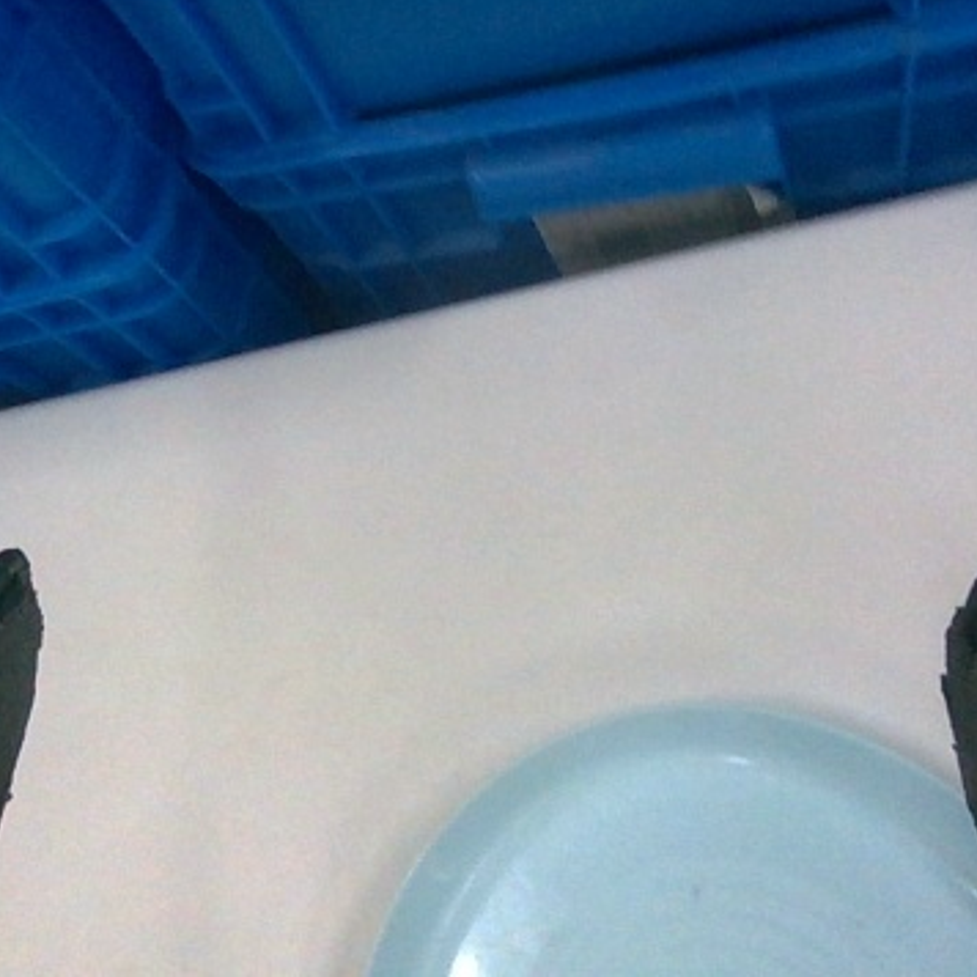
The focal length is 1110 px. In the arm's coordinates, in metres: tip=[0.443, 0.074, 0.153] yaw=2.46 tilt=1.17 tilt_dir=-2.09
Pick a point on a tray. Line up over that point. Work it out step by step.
Tray: pixel (701, 868)
Spot straight below the gripper: (750, 928)
Error right in the image ≈ -0.010 m
Error up in the image ≈ 0.014 m
Image right, in the arm's axes = (cos(yaw), sin(yaw)) = (cos(2.46), sin(2.46)) = (-0.777, 0.630)
Image up, in the arm's axes = (-sin(yaw), cos(yaw)) = (-0.630, -0.777)
Move = error right · image right + error up · image up = -0.010 · (-0.777, 0.630) + 0.014 · (-0.630, -0.777) = (-0.001, -0.017) m
Goal = tip + move = (0.443, 0.074) + (-0.001, -0.017) = (0.442, 0.057) m
Length of the move = √((-0.001)² + (-0.017)²) = 0.017 m
Already lined up (within 0.02 m)? 0.017 < 0.02, so yes
